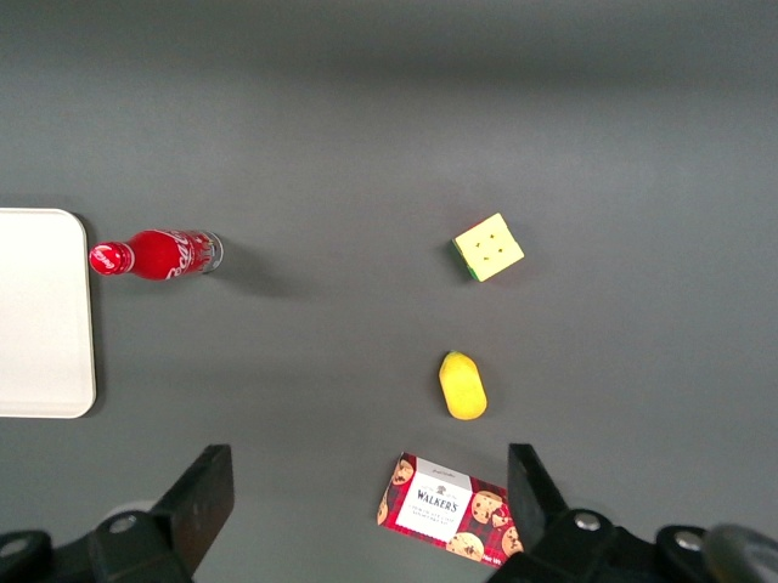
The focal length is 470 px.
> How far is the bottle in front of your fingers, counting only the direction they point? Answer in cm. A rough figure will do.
30 centimeters
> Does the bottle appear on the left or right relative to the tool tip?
left
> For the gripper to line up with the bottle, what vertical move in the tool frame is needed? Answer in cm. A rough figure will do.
up by 5 centimeters
